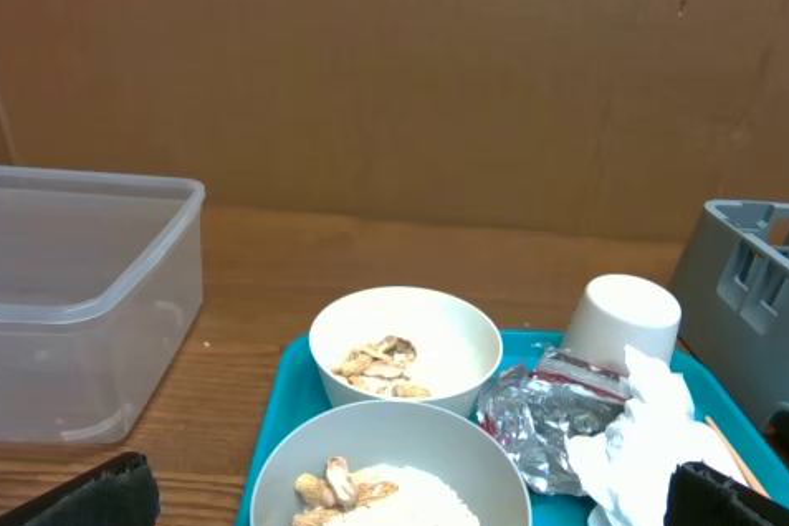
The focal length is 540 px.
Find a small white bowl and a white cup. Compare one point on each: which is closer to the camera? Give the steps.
Small white bowl: at (454, 334), depth ≈ 37.9 cm
White cup: at (627, 315), depth ≈ 31.2 cm
Compare the depths: 31.2 < 37.9
Closer: white cup
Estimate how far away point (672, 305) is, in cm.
32.4
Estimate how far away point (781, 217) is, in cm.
45.4
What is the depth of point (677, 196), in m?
0.60
